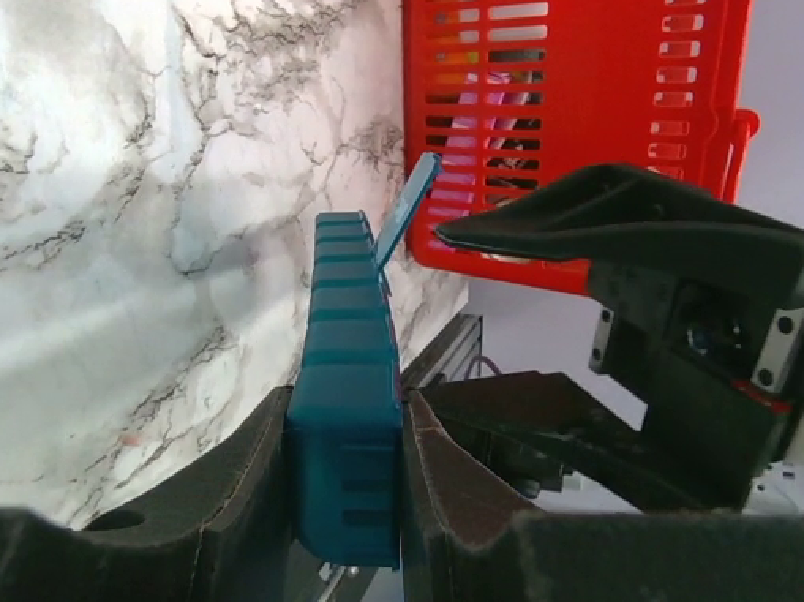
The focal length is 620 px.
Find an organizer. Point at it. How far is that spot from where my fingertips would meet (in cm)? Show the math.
Where the fingertips would meet: at (347, 403), depth ~ 14.9 cm
Organizer: at (561, 56), depth ~ 43.8 cm
Forward = object depth - fingertip depth = 43.8 - 14.9 = 28.9 cm
Right of the fingertips ~ 14.0 cm
Down from the fingertips ~ -21.0 cm
Distance = sqrt(forward**2 + right**2 + down**2) = sqrt(28.9**2 + 14.0**2 + (-21.0)**2) = 38.4 cm
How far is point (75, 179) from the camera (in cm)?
19.7
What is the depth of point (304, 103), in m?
0.339
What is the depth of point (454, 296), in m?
0.754
